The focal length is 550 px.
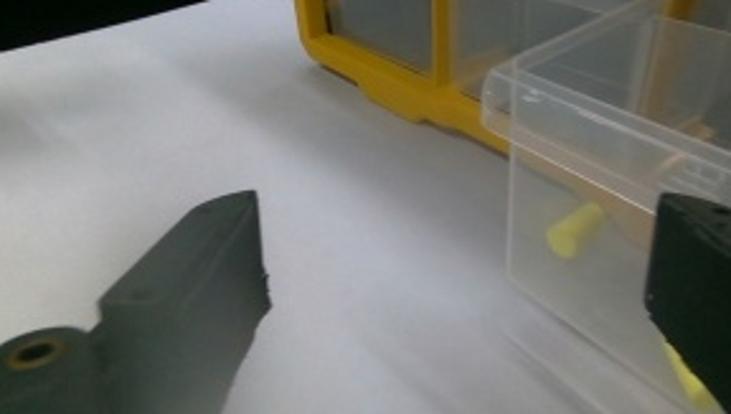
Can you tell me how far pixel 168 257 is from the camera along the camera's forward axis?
78 millimetres

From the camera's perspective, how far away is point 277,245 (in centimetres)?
25.1

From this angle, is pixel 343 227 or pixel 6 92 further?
pixel 6 92

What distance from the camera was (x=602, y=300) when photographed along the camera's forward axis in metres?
0.163

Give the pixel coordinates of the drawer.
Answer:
(681, 140)

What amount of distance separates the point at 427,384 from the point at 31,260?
0.622 ft

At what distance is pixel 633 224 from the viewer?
5.32 inches

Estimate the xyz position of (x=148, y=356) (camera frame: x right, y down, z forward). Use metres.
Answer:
(-0.026, 0.018, 0.068)

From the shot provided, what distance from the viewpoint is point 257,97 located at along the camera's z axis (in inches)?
14.59

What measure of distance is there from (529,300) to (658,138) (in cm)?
11.3

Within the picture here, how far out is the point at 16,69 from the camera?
44.1 cm

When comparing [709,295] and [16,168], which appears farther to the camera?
[16,168]

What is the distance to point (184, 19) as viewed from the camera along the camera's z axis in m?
0.511

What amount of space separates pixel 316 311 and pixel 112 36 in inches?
15.07

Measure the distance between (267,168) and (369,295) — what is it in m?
0.111

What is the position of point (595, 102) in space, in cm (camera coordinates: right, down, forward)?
(5.2, -2.4, 12.0)

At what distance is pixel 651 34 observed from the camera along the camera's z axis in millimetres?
177

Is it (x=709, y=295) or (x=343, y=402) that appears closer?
(x=709, y=295)
